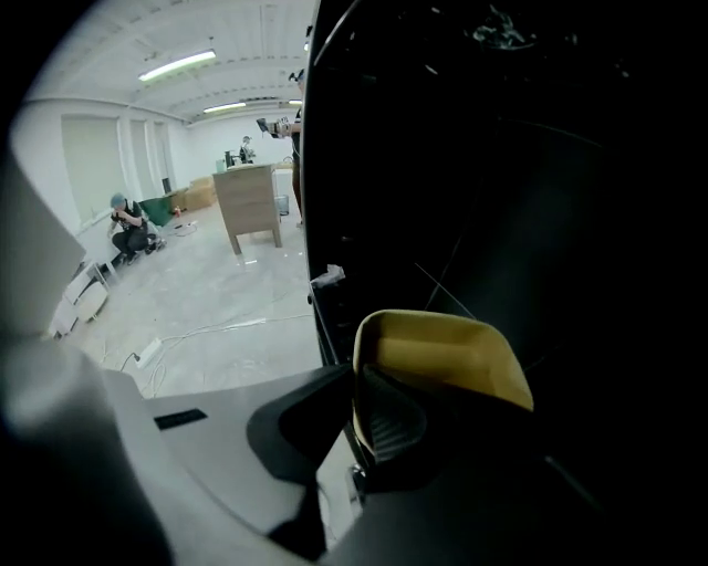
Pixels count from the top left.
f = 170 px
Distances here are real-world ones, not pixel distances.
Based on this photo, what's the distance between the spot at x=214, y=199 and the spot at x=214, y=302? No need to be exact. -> 3834 mm
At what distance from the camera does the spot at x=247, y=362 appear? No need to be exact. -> 699 mm
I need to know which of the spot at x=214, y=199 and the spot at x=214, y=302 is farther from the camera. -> The spot at x=214, y=199
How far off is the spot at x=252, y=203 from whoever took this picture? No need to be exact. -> 1145 mm
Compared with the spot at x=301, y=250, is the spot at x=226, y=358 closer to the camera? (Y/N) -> Y
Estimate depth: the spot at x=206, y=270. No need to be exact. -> 1165 mm
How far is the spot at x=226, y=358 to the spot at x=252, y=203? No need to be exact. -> 1141 mm
